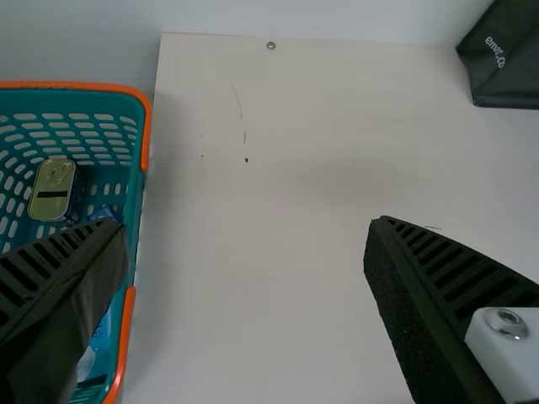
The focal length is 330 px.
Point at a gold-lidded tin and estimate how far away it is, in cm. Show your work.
Pixel: (56, 193)
Edge pixels: (51, 225), (62, 159)
Apparent size = sqrt((62 - 51)^2 + (225 - 159)^2) = 67 px
True size: about 10.2 cm
Distance = focal length * true size / apparent size = 330 * 10.2 / 67 = 50.2 cm
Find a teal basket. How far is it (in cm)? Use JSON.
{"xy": [94, 125], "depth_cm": 45.7}
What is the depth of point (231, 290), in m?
0.37
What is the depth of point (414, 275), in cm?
8.4
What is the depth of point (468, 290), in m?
0.08
